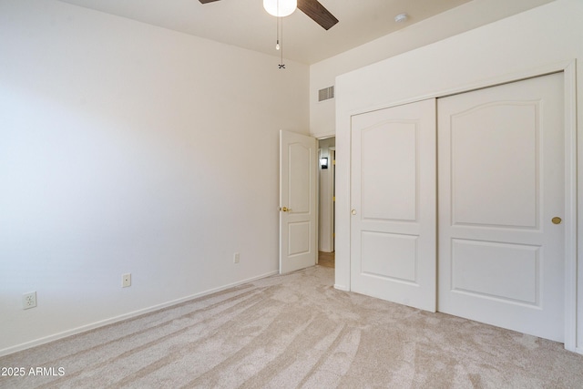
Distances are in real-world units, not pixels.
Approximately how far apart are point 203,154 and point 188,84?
79 cm

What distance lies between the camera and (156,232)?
2.78m

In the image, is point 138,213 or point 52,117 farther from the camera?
point 138,213

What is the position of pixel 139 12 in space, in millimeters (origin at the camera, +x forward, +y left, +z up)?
(2584, 1456, 1749)

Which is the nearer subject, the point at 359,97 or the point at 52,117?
the point at 52,117

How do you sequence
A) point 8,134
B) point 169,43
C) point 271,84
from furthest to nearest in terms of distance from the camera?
point 271,84 → point 169,43 → point 8,134

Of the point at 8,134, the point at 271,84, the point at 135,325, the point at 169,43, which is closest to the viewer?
the point at 8,134

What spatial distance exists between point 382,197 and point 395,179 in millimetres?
235

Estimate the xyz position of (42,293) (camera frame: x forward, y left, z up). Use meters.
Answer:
(2.18, 2.01, -0.80)

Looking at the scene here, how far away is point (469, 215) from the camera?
2473mm

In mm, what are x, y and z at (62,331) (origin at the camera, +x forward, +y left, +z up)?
(2246, 1912, -1140)

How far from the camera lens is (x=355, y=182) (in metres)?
3.14

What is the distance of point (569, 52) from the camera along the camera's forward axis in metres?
2.00

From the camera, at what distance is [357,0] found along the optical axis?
2773mm

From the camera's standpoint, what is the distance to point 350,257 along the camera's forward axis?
3.19 m

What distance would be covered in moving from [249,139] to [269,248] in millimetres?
1531

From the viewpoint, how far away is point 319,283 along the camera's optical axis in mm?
3463

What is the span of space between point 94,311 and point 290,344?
5.87 ft

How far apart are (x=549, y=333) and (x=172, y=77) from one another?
4.10 m

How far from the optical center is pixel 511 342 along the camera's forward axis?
208 cm

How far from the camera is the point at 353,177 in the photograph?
316cm

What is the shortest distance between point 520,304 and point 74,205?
3.85 metres

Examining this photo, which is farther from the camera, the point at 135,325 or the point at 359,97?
the point at 359,97
